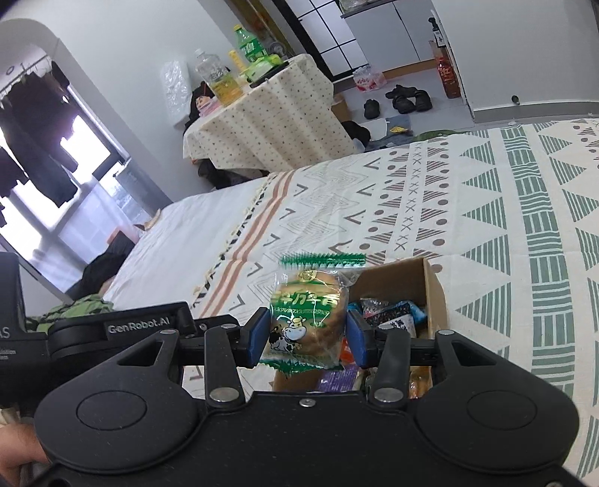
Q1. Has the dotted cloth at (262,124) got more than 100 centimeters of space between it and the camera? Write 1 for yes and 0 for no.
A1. 0

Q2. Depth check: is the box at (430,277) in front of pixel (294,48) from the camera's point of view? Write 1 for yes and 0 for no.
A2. 1

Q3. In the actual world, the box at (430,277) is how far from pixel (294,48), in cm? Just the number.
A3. 339

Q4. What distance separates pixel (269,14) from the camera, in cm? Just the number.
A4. 238

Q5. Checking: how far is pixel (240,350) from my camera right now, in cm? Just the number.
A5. 9

